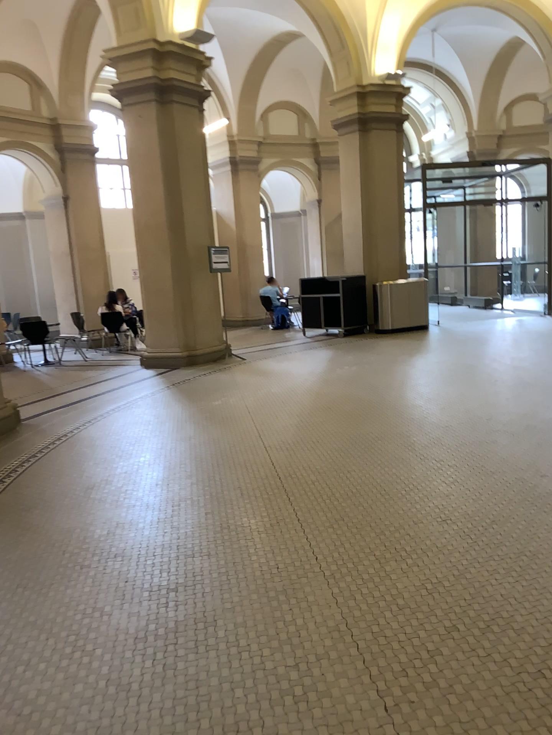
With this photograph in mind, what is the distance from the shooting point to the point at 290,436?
4.98 m

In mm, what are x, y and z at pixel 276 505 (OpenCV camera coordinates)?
(-7, 832, 3633)

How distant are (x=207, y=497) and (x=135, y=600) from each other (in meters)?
1.20

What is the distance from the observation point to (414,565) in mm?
2805

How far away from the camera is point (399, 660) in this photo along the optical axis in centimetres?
215

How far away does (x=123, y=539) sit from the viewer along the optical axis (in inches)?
130

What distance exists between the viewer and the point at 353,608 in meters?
2.49

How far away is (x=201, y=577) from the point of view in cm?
284

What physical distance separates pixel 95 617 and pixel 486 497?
2.22 meters

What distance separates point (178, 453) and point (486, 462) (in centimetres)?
227

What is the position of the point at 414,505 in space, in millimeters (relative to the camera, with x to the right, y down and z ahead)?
(779, 798, 3484)

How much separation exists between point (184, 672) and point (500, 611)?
123cm

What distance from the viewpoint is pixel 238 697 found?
2.03 metres

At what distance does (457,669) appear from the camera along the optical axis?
2.09 meters

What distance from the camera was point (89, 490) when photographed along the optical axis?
410 centimetres

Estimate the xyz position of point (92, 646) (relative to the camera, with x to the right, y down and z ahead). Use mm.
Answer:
(-717, 1088, 2369)
